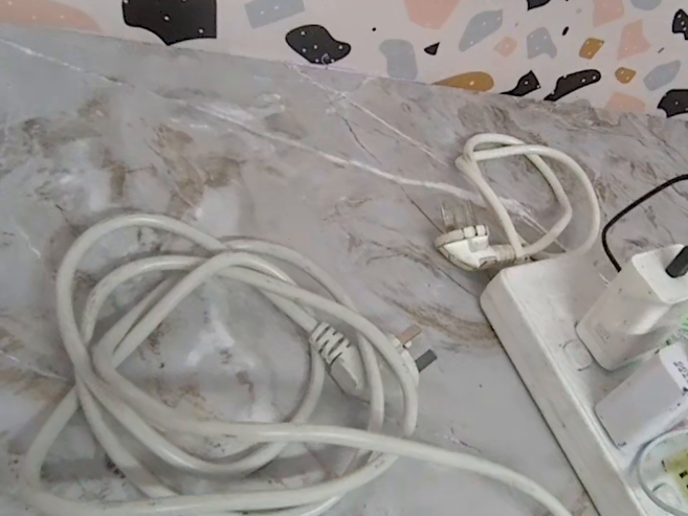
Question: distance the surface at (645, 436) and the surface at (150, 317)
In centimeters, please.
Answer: The distance is about 24.0 cm.

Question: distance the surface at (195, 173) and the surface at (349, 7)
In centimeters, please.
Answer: The distance is about 17.6 cm.

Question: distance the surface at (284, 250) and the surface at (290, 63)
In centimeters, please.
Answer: The distance is about 19.4 cm.

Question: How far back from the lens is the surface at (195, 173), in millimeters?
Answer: 392 mm, roughly.

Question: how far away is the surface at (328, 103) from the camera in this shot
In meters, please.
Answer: It's roughly 0.469 m from the lens.

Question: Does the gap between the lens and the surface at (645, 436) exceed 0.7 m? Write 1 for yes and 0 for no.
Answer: 0

